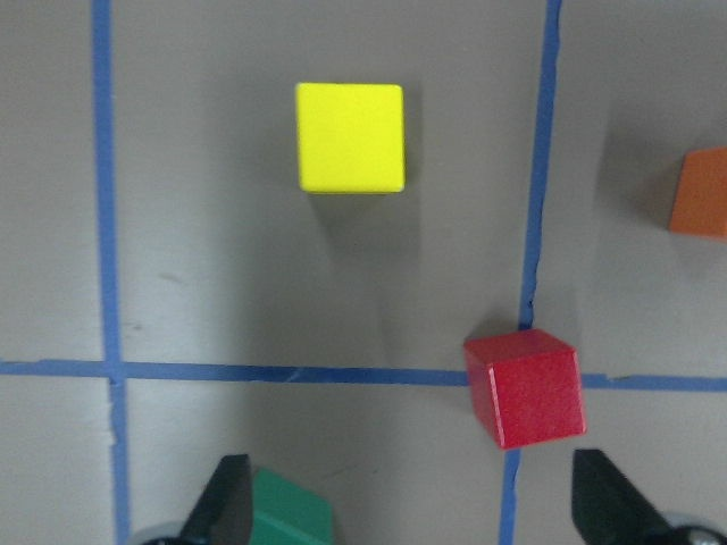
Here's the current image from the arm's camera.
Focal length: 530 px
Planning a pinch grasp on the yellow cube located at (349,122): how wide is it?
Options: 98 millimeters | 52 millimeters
52 millimeters

